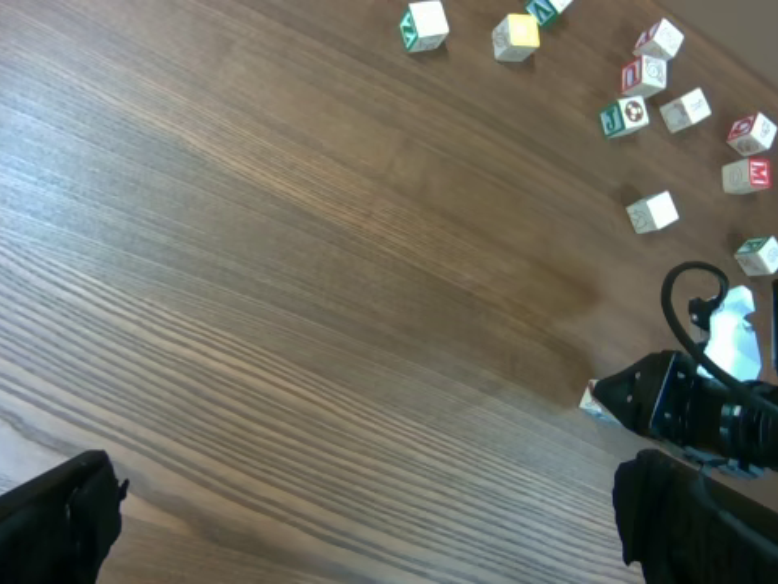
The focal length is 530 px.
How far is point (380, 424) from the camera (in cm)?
44.4
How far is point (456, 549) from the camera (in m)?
0.454
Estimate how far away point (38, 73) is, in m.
0.390
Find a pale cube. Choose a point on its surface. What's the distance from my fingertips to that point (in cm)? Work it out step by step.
Where the fingertips would meet: at (369, 479), depth ≈ 9.5 cm
Pale cube: at (754, 130), depth ≈ 55.7 cm
Forward = object depth − fingertip depth = 55.7 − 9.5 = 46.2 cm
Right of the fingertips ≈ 40.7 cm
Down from the fingertips ≈ -20.8 cm
Total distance = √(forward² + right² + down²) = √(46.2² + 40.7² + (-20.8)²) = 65.0 cm
